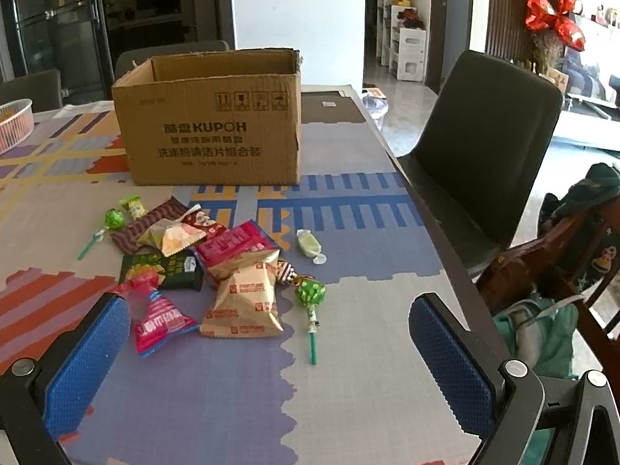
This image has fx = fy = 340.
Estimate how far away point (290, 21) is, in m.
1.393
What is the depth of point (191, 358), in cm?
24.4
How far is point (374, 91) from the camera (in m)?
2.225
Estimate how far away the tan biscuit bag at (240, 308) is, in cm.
28.3
